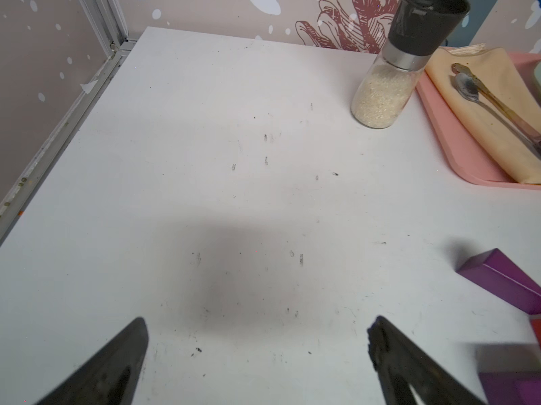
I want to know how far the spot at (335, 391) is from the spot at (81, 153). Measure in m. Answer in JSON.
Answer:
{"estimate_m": 0.341}
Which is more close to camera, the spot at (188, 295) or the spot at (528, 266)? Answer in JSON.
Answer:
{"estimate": "spot at (188, 295)"}
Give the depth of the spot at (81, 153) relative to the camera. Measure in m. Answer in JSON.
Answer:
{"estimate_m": 0.256}
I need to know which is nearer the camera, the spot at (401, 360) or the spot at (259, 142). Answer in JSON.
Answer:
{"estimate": "spot at (401, 360)"}
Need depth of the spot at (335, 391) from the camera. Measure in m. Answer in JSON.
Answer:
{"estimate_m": 0.180}
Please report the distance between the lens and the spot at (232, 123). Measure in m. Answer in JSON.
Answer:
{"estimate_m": 0.300}
